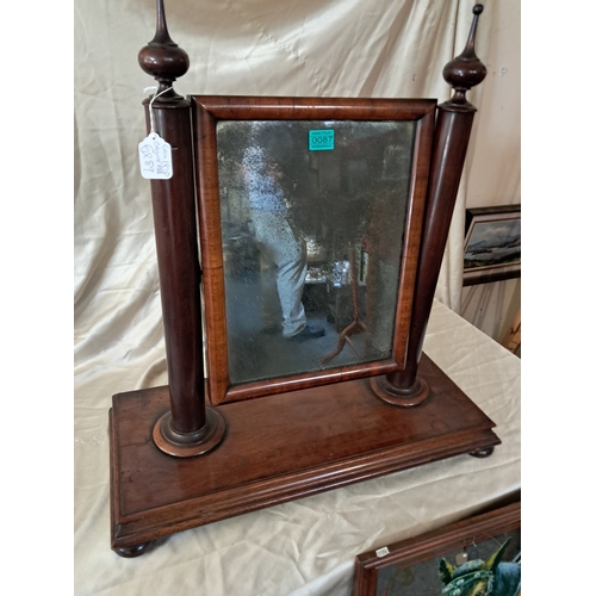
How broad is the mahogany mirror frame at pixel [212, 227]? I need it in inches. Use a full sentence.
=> Side to side, the width of the mahogany mirror frame at pixel [212, 227] is about 14.6 in.
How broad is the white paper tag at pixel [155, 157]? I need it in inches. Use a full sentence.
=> Side to side, the width of the white paper tag at pixel [155, 157] is about 1.4 in.
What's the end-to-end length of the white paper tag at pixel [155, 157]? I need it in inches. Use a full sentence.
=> Taking its longest dimension, the white paper tag at pixel [155, 157] measures about 2.0 in.
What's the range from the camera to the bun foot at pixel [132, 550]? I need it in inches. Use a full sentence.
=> The camera is separated from the bun foot at pixel [132, 550] by 35.4 in.
